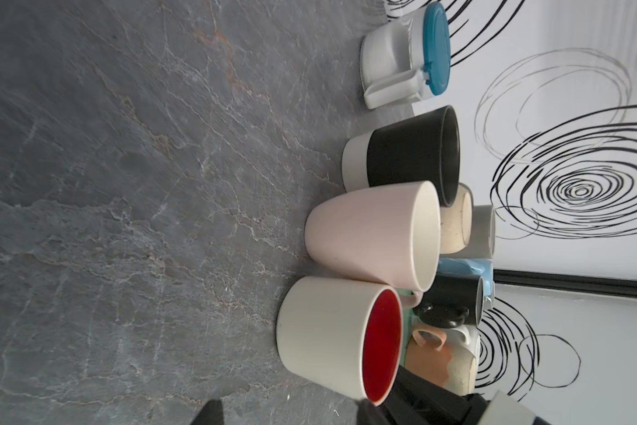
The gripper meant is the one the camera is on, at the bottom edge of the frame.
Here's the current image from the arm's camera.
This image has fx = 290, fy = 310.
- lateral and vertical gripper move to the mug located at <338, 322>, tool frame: 0.04 meters to the right, then 0.06 meters down
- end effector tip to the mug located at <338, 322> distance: 0.13 meters
